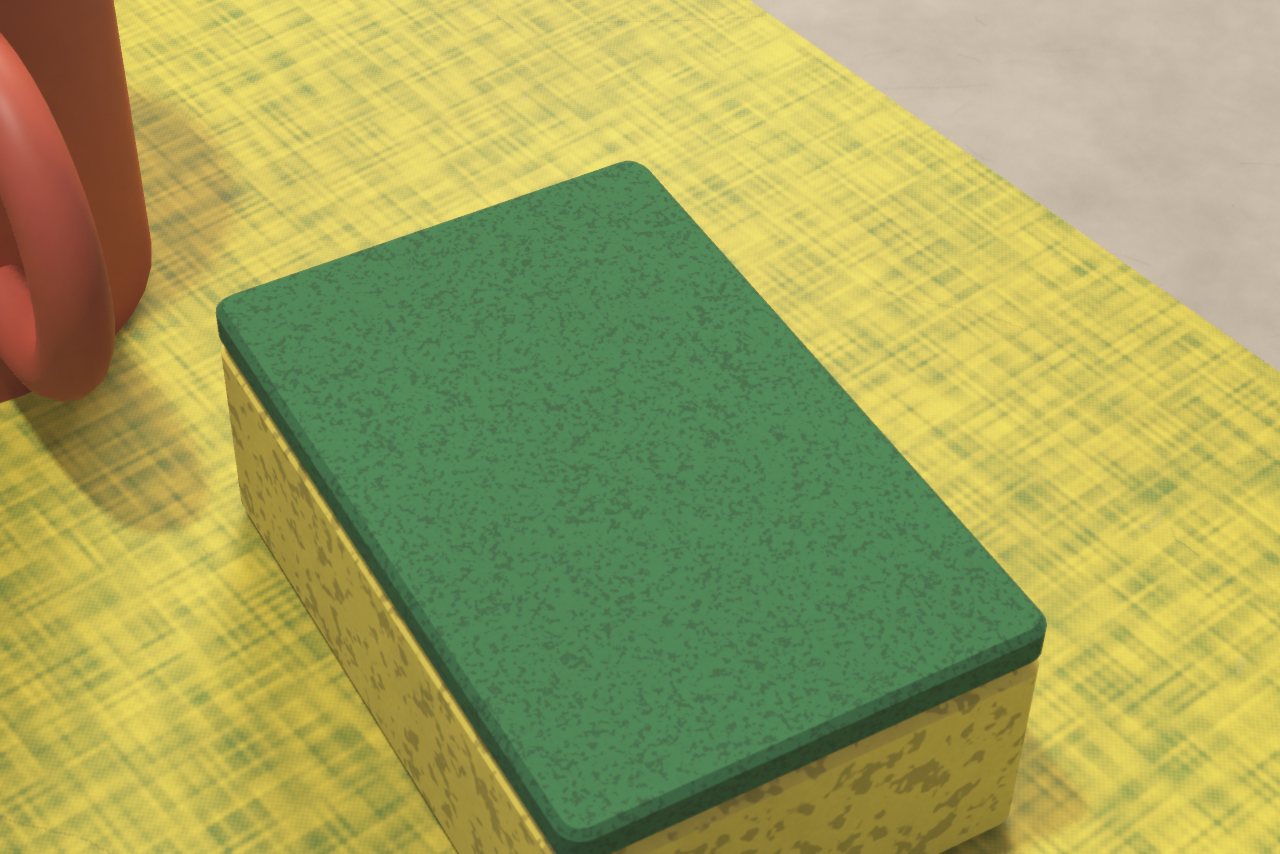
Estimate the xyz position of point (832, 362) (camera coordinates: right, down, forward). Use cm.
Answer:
(2.9, -1.0, 37.7)

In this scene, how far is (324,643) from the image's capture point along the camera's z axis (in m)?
0.34

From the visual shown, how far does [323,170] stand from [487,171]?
26mm

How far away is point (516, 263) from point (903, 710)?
86mm

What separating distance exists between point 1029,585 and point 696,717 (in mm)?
82

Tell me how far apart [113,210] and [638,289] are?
0.09m

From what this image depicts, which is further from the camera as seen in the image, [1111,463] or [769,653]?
[1111,463]

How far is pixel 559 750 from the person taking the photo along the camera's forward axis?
27.6 cm

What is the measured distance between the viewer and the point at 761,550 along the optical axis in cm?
29.8

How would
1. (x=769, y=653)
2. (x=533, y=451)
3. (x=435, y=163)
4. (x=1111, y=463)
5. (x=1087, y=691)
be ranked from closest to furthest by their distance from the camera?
1. (x=769, y=653)
2. (x=533, y=451)
3. (x=1087, y=691)
4. (x=1111, y=463)
5. (x=435, y=163)

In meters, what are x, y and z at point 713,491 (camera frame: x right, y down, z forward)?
(0.009, 0.008, 0.305)

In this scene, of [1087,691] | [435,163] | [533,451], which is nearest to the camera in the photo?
[533,451]

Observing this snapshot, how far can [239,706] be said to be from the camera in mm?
329

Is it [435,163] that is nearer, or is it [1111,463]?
[1111,463]

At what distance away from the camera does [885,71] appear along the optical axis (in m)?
1.45

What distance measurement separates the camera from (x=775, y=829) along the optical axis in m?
0.29

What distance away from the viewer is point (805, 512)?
302mm

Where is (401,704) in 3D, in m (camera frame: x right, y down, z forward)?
(-0.029, 0.034, 0.310)

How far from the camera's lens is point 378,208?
400mm

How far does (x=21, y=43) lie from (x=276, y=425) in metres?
0.06

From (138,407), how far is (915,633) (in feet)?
0.44

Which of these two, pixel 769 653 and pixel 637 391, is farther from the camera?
pixel 637 391

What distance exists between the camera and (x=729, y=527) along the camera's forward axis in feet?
0.99
